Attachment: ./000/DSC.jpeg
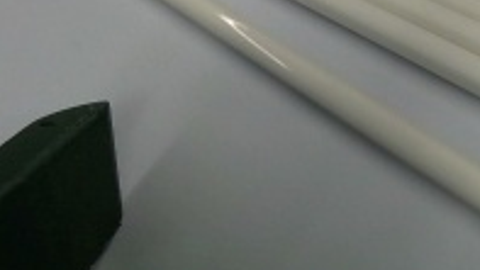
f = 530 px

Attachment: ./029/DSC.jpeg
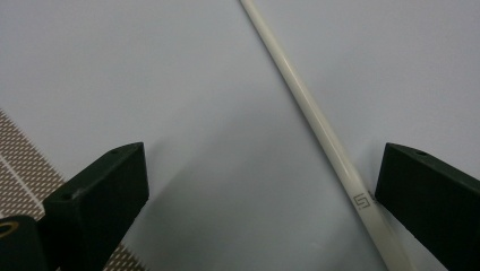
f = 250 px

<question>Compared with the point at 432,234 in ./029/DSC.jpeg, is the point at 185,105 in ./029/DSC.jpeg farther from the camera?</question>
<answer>yep</answer>
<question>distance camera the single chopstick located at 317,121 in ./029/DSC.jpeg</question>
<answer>Approximately 11.4 centimetres.</answer>
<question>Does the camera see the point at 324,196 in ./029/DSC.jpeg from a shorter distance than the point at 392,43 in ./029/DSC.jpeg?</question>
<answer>yep</answer>
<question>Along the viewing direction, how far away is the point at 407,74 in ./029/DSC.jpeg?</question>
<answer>12.4 centimetres or so.</answer>
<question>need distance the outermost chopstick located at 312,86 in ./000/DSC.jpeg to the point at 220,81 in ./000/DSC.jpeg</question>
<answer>Roughly 2.0 centimetres in a straight line.</answer>
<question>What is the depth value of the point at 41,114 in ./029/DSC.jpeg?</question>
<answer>12.5 centimetres or so.</answer>
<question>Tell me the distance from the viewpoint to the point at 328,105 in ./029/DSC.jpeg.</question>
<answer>The point at 328,105 in ./029/DSC.jpeg sits about 11.9 centimetres away.</answer>
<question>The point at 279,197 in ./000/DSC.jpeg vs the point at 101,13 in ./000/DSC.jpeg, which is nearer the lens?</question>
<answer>I'd say the point at 279,197 in ./000/DSC.jpeg.</answer>
